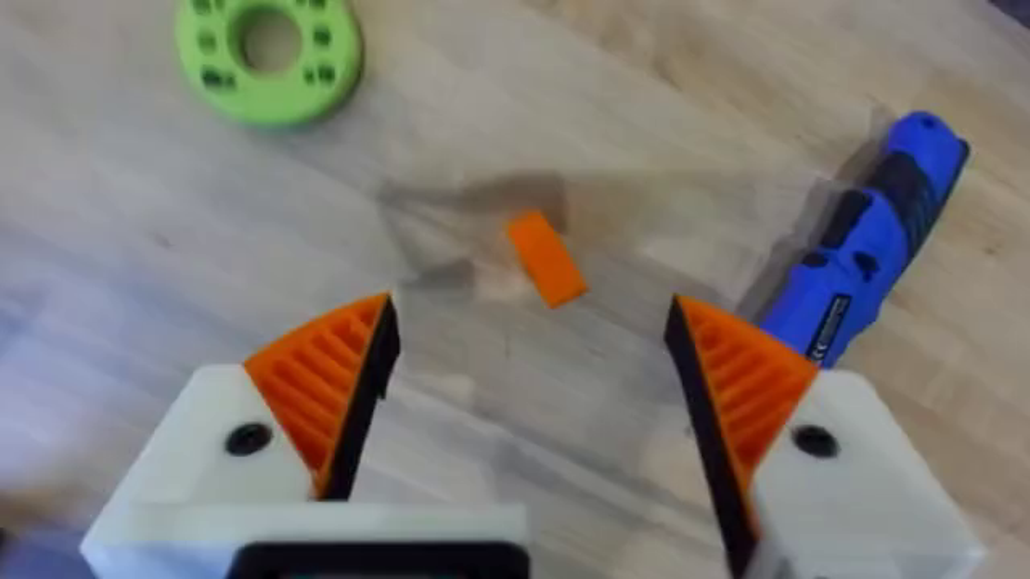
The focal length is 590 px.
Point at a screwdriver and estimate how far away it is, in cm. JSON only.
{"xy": [865, 234], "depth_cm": 32.5}
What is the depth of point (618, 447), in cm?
36.8
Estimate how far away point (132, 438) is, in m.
0.34
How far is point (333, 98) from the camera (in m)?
0.31
